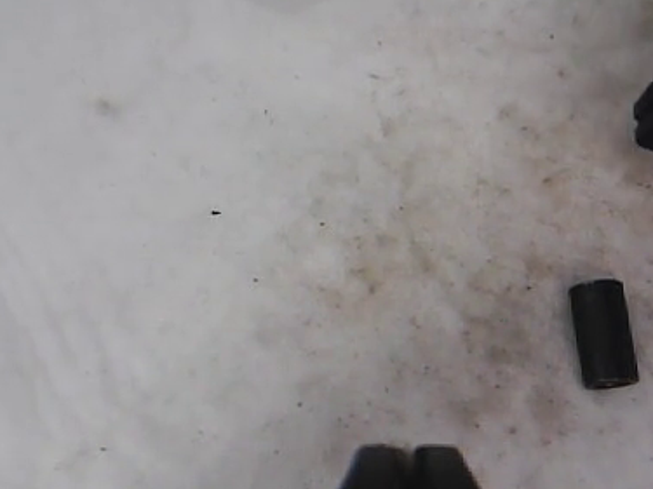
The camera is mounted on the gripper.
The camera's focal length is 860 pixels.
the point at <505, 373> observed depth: 28.1 cm
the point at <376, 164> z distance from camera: 30.4 cm
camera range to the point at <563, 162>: 30.4 cm
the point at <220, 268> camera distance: 29.2 cm
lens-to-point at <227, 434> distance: 27.5 cm
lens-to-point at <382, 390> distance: 27.9 cm
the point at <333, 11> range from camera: 32.2 cm
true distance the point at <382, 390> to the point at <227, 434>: 5.1 cm
